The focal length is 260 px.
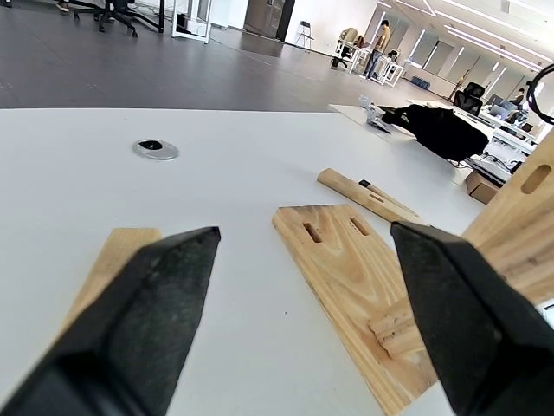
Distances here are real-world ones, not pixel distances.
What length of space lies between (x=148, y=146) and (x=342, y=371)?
14.79 inches

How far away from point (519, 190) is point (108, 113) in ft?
1.67

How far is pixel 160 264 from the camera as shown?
0.208ft

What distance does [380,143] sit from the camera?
855 mm

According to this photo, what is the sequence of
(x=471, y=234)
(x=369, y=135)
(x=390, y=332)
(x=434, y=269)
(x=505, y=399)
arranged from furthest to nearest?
1. (x=369, y=135)
2. (x=390, y=332)
3. (x=471, y=234)
4. (x=434, y=269)
5. (x=505, y=399)

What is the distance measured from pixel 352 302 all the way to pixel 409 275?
18.0cm

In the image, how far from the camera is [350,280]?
0.28 m

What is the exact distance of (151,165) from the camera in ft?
1.17

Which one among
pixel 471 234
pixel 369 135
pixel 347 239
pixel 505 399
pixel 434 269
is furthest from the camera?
pixel 369 135

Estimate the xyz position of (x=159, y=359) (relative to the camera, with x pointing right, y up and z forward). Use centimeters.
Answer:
(-3.1, -3.3, 6.2)

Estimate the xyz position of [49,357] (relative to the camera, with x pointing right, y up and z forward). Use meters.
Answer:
(-0.041, -0.023, 0.044)

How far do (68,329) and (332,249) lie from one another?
273 millimetres

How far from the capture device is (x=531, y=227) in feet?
0.47

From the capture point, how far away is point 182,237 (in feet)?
0.26

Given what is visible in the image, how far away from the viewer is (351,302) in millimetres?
252

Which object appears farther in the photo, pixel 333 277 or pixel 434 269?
pixel 333 277

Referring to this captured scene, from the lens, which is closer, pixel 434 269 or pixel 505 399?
pixel 505 399

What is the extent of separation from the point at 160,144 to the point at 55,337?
0.29 meters

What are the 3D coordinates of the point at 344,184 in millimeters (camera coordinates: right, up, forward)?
(94, 66, 463)

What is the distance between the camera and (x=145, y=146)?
0.38 metres

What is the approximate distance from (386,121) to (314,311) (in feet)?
3.03

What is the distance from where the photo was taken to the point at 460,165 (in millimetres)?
940

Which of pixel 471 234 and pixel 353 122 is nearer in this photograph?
pixel 471 234
